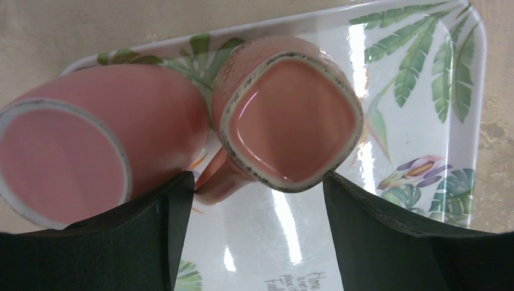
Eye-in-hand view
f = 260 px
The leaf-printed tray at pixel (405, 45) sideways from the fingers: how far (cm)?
right: 10.6
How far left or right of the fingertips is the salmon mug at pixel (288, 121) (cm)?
right: 1.1
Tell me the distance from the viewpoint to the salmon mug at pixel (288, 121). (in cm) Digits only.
9.8
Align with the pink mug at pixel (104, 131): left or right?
left
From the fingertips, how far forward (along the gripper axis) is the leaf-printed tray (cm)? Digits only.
9.6
